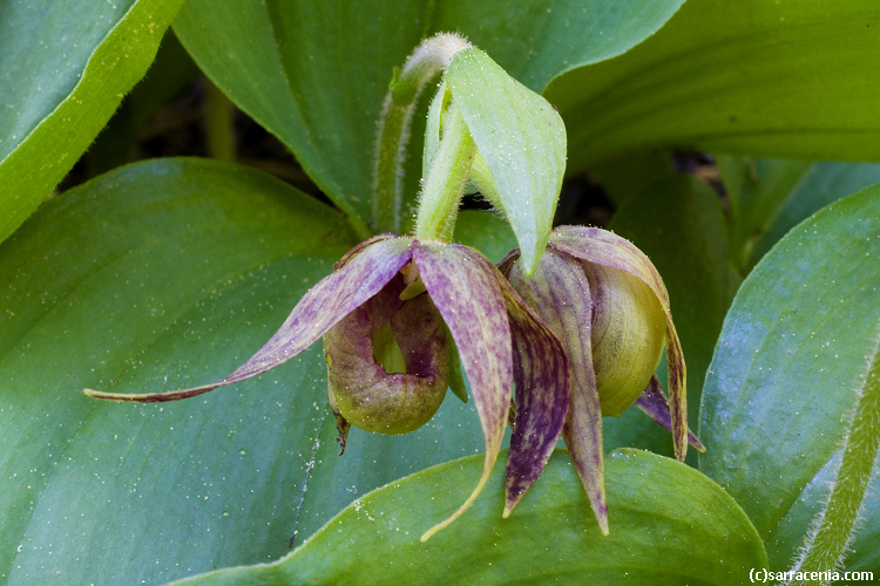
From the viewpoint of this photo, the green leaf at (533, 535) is 76 millimeters away.
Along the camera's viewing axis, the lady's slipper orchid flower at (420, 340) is 77 millimeters out.
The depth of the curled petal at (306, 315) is 73 millimeters.
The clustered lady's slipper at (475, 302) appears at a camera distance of 70 millimeters.
